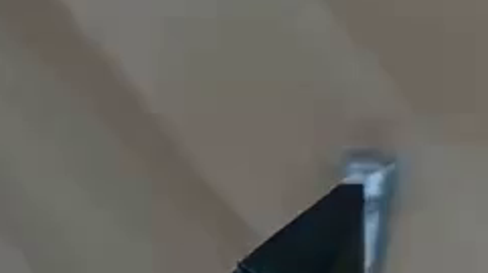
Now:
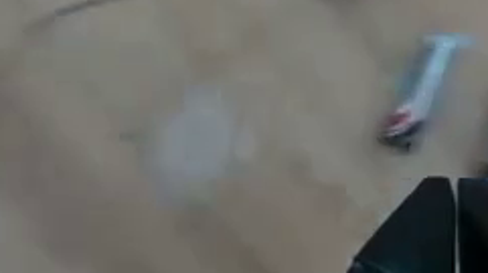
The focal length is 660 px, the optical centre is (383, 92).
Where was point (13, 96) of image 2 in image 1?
out of view
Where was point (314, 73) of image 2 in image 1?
out of view
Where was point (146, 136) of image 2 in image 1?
out of view
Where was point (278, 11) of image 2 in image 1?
out of view
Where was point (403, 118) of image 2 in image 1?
out of view
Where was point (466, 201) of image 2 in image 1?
on the gripper
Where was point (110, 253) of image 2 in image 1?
out of view
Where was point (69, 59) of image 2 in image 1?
out of view
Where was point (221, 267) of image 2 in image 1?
out of view
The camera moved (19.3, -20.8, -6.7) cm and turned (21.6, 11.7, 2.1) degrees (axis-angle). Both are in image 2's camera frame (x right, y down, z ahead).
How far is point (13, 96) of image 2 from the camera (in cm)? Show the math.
In image 1: out of view, so can't triangulate
Depth by eye ≈ 24.7 cm
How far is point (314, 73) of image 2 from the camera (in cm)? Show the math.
In image 1: out of view, so can't triangulate
Depth by eye ≈ 26.9 cm
